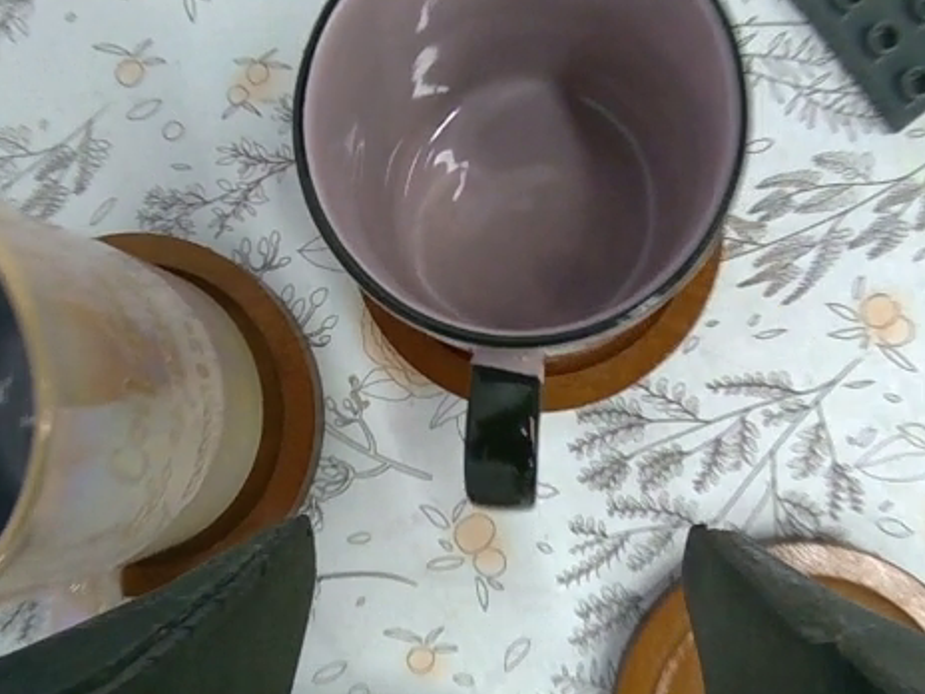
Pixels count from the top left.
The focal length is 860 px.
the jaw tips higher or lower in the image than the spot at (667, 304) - lower
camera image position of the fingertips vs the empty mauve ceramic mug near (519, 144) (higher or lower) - lower
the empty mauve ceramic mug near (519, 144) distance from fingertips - 14 cm
